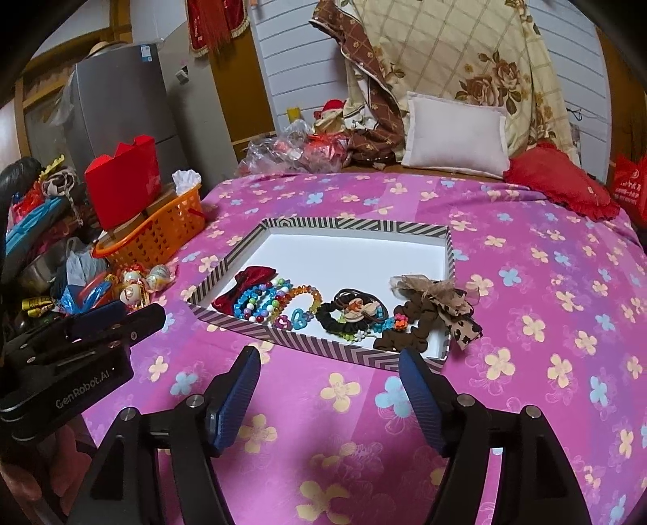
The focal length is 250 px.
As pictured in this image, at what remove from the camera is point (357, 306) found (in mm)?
266

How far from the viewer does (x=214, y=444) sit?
0.206 ft

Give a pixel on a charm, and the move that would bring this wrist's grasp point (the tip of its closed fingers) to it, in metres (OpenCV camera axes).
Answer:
[352, 313], offset (0.027, -0.009, 0.128)

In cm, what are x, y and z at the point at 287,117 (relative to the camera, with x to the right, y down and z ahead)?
(-19.5, -87.7, 106.2)

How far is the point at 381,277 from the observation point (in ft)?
1.072

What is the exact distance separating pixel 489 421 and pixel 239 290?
328 mm

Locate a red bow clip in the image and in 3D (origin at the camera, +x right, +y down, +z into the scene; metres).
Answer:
[256,274], at (-0.102, -0.018, 0.362)

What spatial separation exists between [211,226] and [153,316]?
520 mm

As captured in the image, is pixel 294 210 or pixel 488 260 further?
pixel 294 210

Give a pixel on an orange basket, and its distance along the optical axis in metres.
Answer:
(166, 234), 0.494 metres

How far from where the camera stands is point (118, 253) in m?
0.393

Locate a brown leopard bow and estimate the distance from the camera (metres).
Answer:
(441, 307), 0.216 metres

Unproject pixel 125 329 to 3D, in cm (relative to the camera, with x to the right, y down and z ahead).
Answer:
(-11.6, 2.4, 10.9)

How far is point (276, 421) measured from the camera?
0.683 ft

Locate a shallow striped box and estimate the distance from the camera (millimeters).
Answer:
[227,262], 377 millimeters

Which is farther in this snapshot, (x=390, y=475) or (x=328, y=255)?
(x=328, y=255)

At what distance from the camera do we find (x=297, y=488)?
15.6 centimetres

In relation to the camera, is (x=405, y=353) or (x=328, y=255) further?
(x=328, y=255)

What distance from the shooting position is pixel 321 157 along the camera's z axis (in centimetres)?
82.8

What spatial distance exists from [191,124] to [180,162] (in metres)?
0.411

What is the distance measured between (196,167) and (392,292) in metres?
1.775

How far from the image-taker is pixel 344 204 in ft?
1.741
